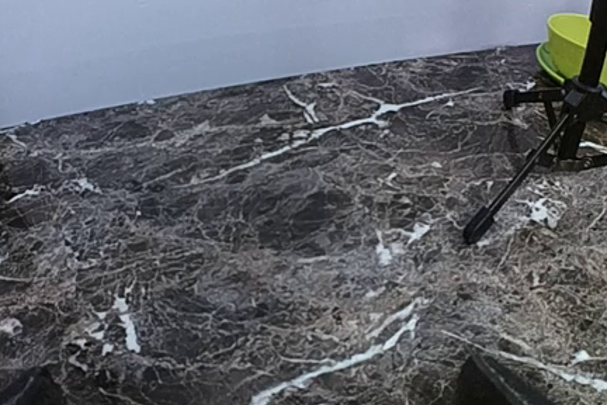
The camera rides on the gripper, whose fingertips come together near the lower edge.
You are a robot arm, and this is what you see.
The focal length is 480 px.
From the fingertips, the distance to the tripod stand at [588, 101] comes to 0.278 meters.
